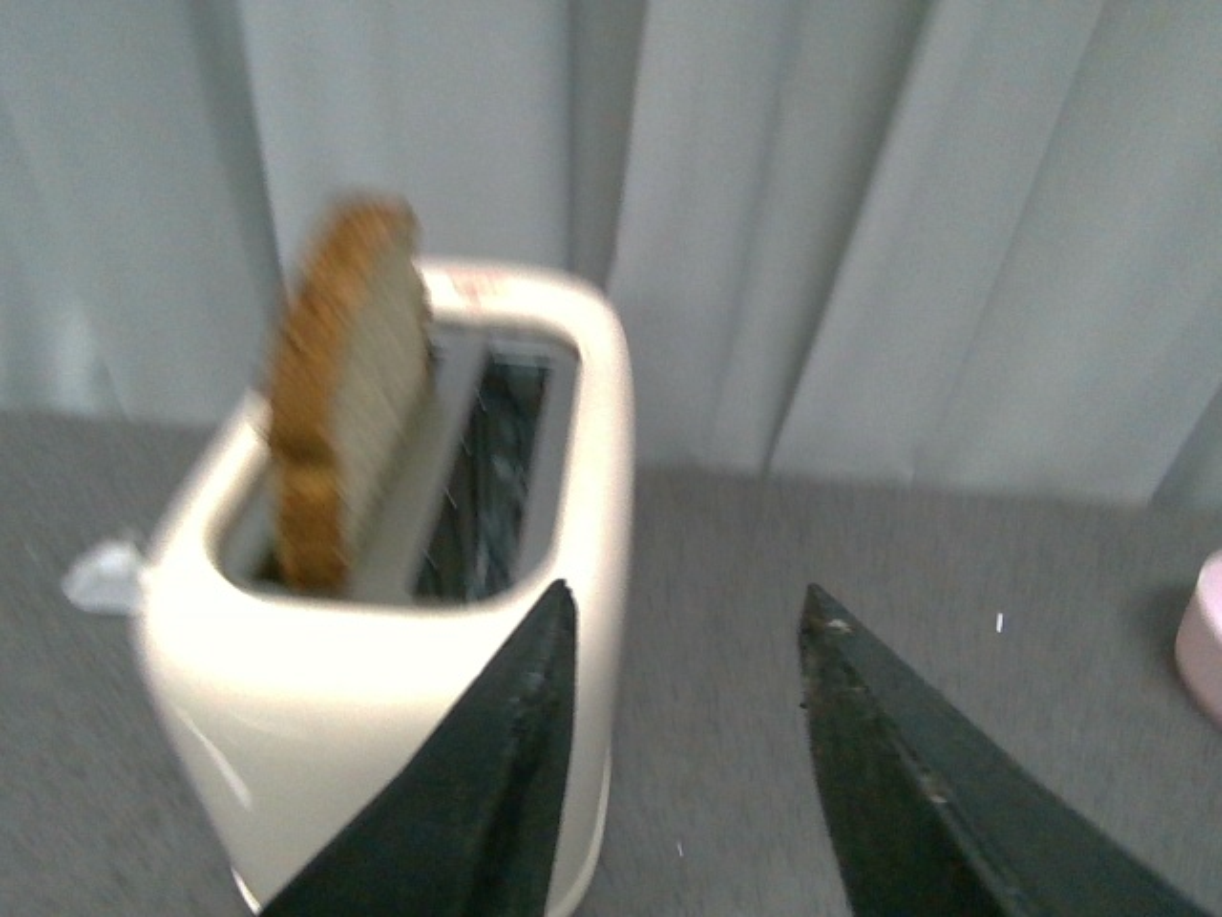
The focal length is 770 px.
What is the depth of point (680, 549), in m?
0.454
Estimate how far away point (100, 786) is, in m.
0.308
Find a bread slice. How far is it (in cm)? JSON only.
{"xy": [344, 383], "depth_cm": 16.8}
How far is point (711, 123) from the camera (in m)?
0.354
